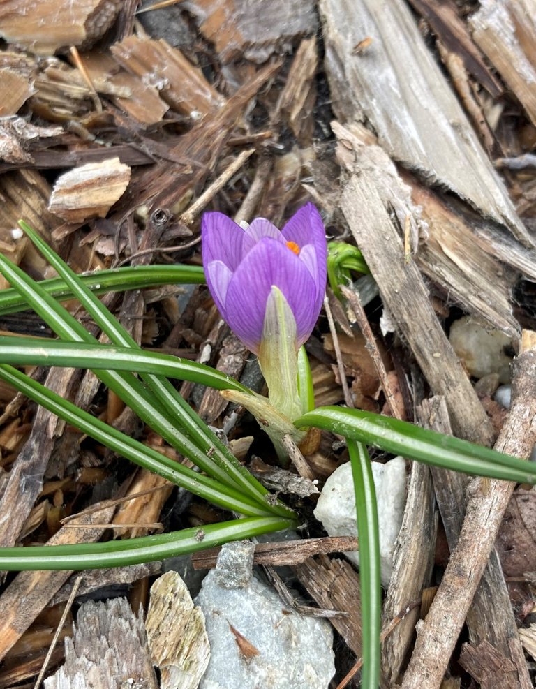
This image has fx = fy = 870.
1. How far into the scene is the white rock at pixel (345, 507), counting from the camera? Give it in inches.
About 9.1in.
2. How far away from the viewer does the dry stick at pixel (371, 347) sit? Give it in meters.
About 0.248m.
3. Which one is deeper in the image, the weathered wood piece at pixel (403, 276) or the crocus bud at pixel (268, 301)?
The weathered wood piece.
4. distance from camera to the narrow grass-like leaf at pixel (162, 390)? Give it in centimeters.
About 22.6cm.
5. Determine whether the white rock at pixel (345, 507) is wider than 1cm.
Yes.
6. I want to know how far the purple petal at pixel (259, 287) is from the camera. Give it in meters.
About 0.209m.
